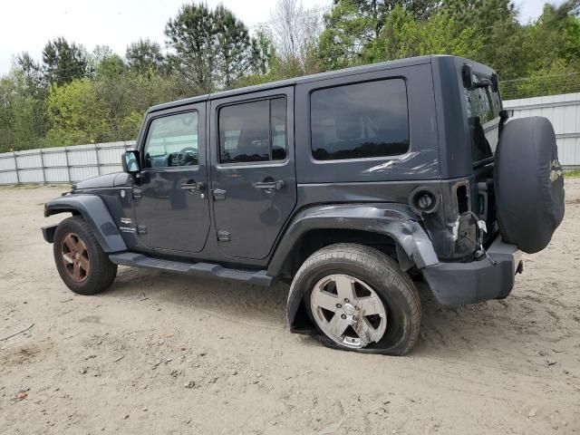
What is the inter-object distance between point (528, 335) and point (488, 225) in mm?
915

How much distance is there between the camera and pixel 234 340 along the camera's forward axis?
356 centimetres

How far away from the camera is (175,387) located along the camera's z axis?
2918 mm

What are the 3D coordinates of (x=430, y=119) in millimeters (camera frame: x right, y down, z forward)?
(861, -605, 2736)

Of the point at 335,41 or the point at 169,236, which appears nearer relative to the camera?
the point at 169,236

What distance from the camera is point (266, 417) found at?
2.55 meters

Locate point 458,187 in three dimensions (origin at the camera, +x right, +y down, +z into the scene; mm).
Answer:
(1031, -186, 2729)

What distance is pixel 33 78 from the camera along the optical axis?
41531 mm

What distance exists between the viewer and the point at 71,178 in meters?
22.0

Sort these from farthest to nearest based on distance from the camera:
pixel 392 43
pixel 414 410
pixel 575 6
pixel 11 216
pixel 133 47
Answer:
1. pixel 133 47
2. pixel 392 43
3. pixel 11 216
4. pixel 575 6
5. pixel 414 410

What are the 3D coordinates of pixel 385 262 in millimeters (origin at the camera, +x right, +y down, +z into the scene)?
(635, 298, 2955)

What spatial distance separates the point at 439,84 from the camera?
8.87 feet

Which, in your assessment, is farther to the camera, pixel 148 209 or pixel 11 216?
pixel 11 216

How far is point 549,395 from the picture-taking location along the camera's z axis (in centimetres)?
255

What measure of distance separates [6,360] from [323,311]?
2.49 m

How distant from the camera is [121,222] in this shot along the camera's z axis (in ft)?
15.0

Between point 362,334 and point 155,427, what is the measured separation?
56.6 inches

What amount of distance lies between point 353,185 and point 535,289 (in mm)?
2351

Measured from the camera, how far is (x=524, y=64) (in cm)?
2295

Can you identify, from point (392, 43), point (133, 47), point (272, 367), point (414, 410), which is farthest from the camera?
point (133, 47)

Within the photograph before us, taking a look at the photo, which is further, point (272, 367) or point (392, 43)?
point (392, 43)

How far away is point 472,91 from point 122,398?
121 inches

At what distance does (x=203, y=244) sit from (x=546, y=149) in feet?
8.93
